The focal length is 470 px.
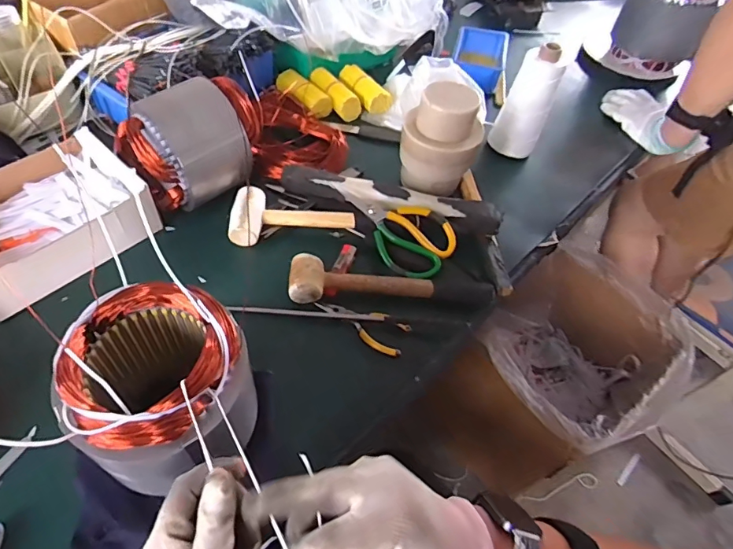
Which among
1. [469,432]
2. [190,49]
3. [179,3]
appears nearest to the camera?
[190,49]

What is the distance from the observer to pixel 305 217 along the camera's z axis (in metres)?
0.662

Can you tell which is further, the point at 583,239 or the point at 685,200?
the point at 583,239

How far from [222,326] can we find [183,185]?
311 mm

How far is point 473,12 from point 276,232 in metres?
0.847

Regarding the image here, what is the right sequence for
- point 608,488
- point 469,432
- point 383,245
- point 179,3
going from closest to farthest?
point 383,245 < point 179,3 < point 469,432 < point 608,488

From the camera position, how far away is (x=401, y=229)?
2.165 ft

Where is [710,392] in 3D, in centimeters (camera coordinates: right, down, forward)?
(78.3, 27.2, 117.0)

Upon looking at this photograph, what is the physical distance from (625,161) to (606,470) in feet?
2.890

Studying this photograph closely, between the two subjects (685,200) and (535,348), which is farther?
(535,348)

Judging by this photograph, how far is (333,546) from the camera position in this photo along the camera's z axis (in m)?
0.287

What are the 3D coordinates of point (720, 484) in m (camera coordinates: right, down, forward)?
(0.922, 0.553, 1.344)

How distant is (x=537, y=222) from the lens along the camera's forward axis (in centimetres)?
75.9

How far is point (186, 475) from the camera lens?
1.064 feet

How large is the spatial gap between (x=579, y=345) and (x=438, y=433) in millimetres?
424

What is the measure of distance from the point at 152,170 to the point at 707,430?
1588 mm

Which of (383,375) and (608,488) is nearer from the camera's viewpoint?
(383,375)

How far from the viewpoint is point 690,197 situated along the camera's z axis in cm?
102.3

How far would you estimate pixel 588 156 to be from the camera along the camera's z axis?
92.2 cm

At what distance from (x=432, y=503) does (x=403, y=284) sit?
32.0 cm

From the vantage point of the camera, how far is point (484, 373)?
1036 millimetres

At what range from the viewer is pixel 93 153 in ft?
2.180

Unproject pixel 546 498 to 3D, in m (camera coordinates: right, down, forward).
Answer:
(0.467, 0.588, 1.293)
